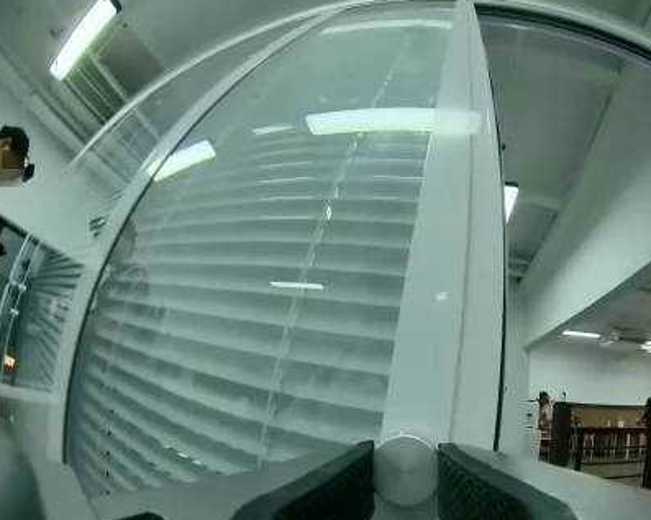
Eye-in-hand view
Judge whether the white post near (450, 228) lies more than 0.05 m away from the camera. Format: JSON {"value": true}
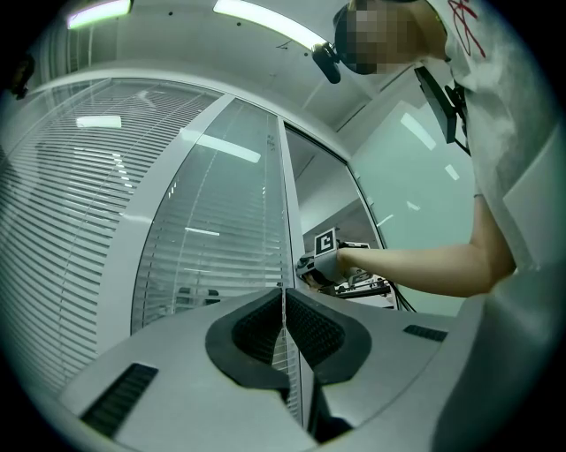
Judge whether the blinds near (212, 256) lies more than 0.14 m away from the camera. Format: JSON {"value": true}
